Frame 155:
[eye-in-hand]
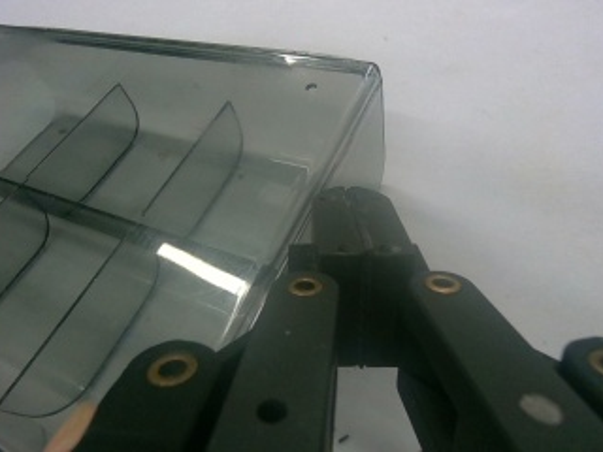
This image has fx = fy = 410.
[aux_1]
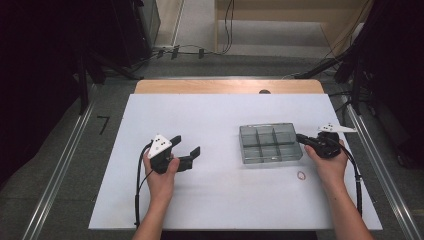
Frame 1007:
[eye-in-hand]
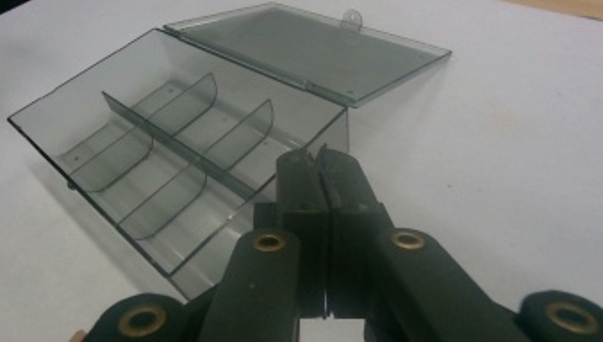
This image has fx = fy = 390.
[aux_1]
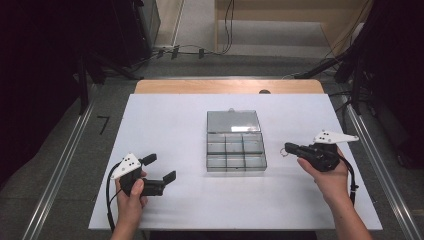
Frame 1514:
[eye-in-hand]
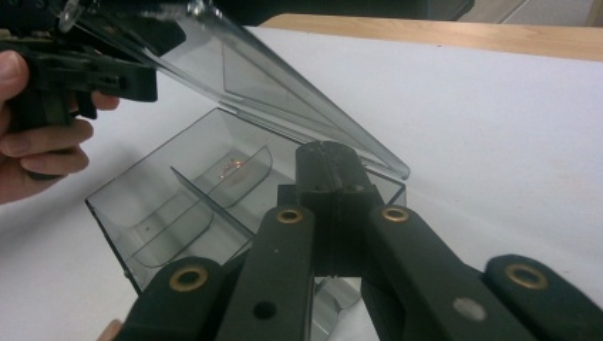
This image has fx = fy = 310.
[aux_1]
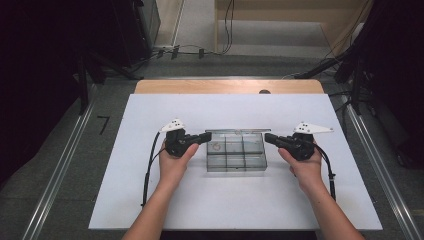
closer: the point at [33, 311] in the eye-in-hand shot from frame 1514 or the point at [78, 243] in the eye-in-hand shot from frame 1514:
point at [33, 311] in the eye-in-hand shot from frame 1514
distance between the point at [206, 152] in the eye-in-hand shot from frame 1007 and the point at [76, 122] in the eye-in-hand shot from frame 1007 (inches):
4
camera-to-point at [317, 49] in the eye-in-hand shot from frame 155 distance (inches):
8
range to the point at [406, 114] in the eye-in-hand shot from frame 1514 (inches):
10
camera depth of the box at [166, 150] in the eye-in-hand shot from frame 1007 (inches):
10
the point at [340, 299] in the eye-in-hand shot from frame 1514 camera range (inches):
6
